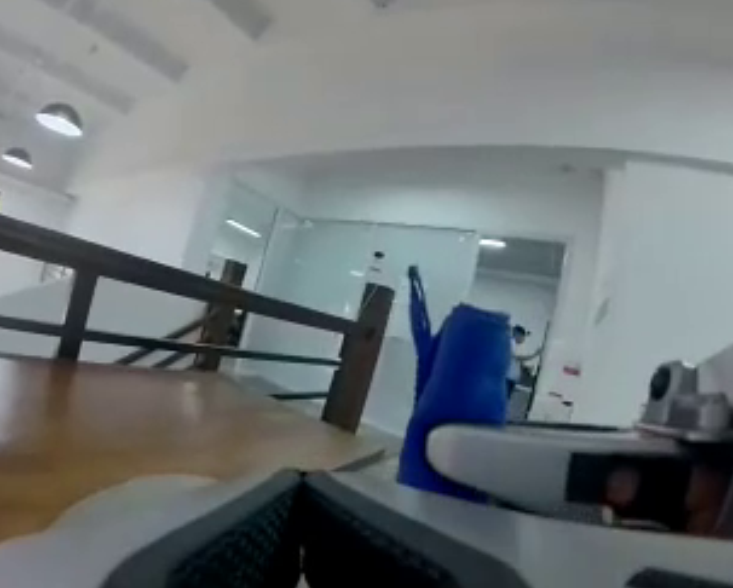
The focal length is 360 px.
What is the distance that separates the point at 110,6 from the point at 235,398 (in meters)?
4.41

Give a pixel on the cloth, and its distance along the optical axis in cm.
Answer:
(456,383), 16.4 cm

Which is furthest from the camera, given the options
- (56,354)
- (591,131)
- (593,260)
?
(593,260)

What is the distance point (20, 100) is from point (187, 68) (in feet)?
10.07

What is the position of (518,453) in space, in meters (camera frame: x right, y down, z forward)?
(0.061, 0.061, 0.135)

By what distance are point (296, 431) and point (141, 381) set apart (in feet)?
1.28

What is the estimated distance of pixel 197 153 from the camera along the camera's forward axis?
10.877 ft

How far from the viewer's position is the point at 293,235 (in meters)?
5.07

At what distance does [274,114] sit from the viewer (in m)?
2.90

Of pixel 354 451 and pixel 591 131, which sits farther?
pixel 591 131

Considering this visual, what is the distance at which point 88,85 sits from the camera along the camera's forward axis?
369.8 cm

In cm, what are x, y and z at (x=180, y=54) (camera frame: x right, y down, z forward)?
(-210.9, -292.3, 353.0)

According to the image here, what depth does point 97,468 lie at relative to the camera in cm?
34.3

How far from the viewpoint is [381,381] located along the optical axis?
4091 mm

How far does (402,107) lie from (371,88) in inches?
14.29

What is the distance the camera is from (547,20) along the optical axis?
1954 mm

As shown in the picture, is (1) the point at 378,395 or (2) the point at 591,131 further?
(1) the point at 378,395

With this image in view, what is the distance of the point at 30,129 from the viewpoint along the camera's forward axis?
4.23m
